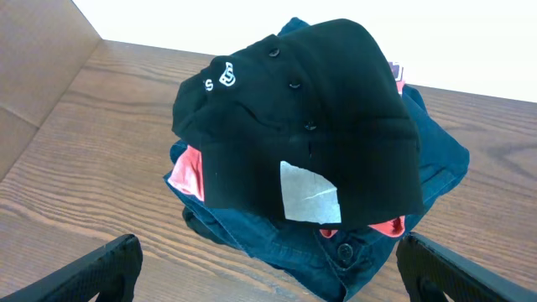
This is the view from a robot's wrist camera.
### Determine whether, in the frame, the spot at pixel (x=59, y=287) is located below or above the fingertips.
Below

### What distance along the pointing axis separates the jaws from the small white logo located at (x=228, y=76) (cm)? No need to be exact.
~18 centimetres

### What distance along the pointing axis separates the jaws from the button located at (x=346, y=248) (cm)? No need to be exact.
~12 centimetres

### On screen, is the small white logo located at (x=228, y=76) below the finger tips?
No

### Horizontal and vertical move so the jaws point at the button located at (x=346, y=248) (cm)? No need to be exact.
Right by 7 centimetres, down by 12 centimetres

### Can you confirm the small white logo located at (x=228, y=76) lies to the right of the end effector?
No

